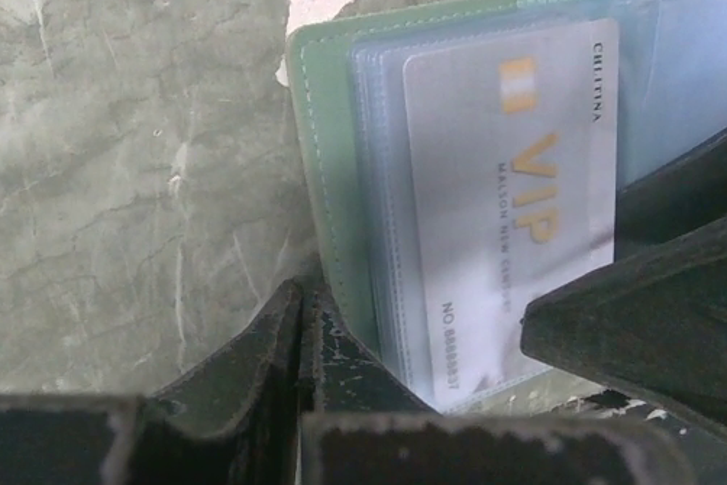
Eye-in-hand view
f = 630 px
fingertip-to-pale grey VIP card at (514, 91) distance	6.6cm
